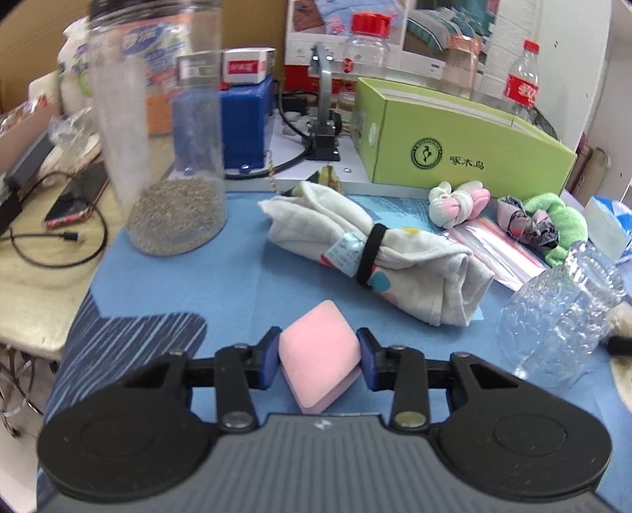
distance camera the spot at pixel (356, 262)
About 18.5 cm from the camera.

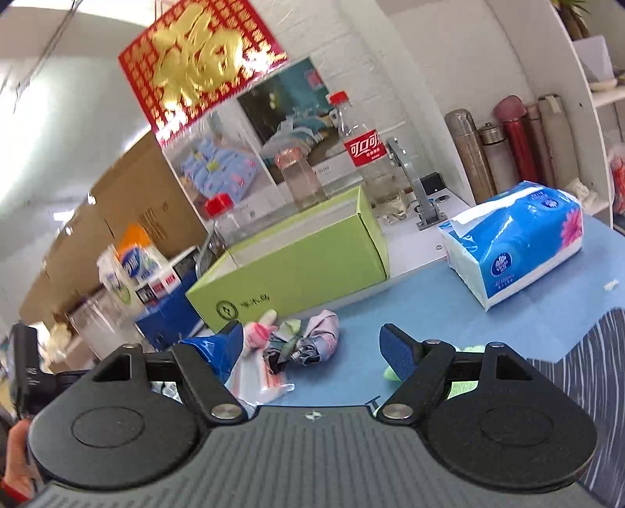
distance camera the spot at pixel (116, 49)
About 67.6 cm from the camera.

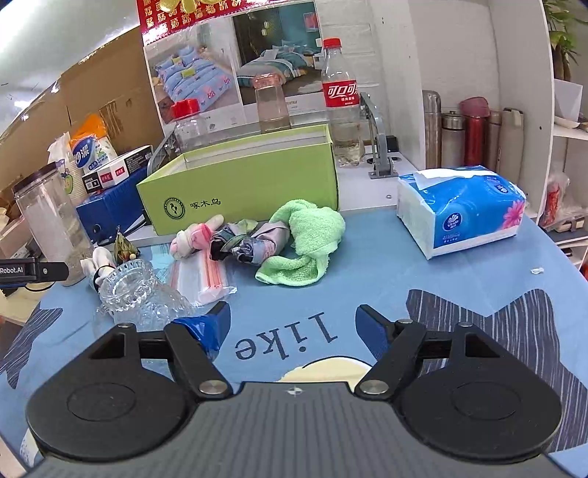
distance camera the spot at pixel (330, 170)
About 31.5 cm from the camera.

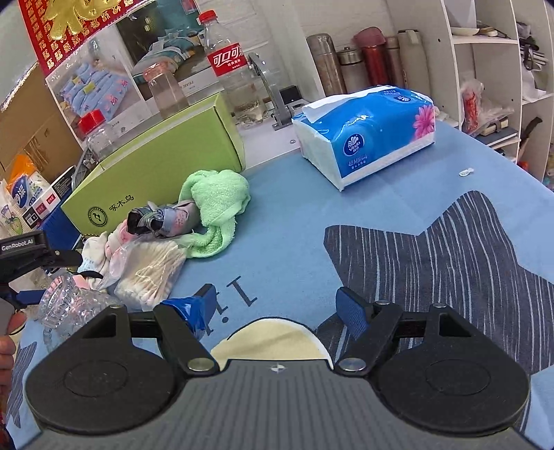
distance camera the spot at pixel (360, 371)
About 5.3 cm from the camera.

